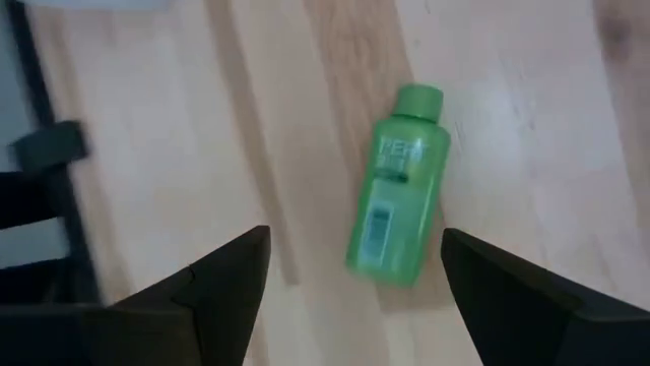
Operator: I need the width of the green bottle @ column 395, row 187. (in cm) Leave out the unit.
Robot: 3.6
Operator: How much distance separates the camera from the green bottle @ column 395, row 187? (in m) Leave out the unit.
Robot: 0.156
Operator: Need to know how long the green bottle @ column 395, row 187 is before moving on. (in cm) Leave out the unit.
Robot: 9.5
